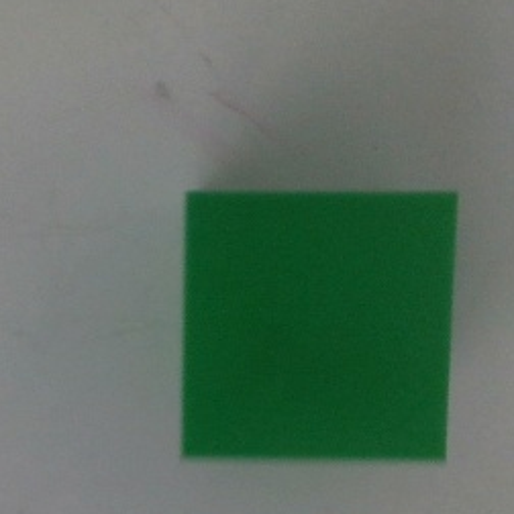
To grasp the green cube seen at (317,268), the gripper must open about five centimetres.
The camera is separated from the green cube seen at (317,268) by sixteen centimetres.
